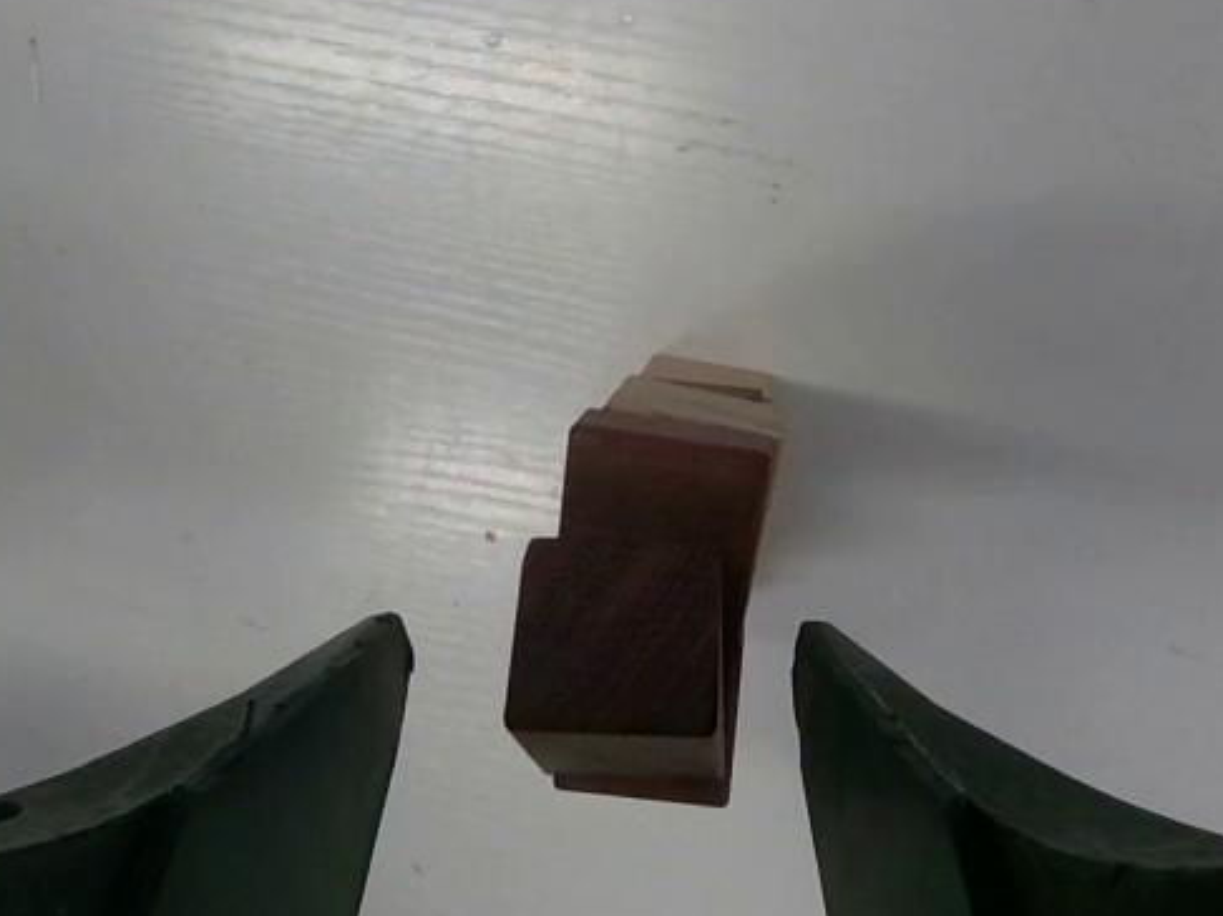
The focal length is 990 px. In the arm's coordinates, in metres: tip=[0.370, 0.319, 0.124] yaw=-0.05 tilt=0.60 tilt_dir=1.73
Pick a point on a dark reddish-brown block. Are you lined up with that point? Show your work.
Dark reddish-brown block: at (615, 695)
Going straight down, the gripper lands at: (596, 644)
Offset right in the image: about 0.005 m
Offset up in the image: about -0.002 m
Image right, in the arm's axes = (cos(yaw), sin(yaw)) = (cos(-0.05), sin(-0.05)) = (0.999, -0.050)
Image up, in the arm's axes = (-sin(yaw), cos(yaw)) = (0.050, 0.999)
Move = offset right * image right + offset up * image up = 0.005 * (0.999, -0.050) + (-0.002) * (0.050, 0.999) = (0.005, -0.002) m
Target = tip + move = (0.370, 0.319) + (0.005, -0.002) = (0.375, 0.317) m
Distance to move = sqrt(0.005^2 + (-0.002)^2) = 0.005 m
Lined up (within 0.02 m)? 0.005 < 0.02, so yes
